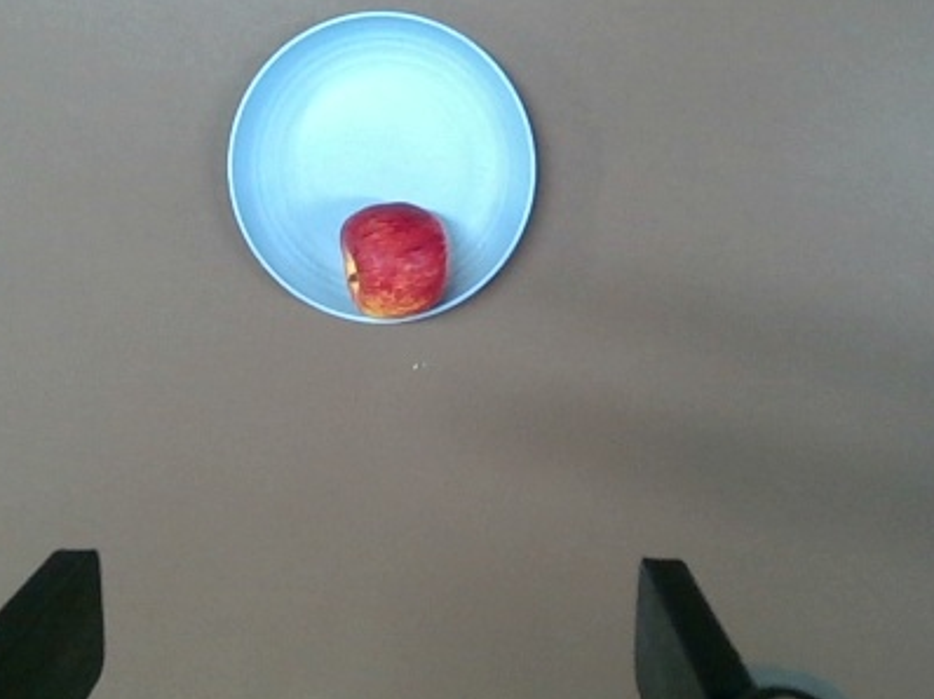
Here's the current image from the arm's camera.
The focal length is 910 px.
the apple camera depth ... 0.545 m
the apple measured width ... 0.063 m
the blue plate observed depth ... 0.601 m
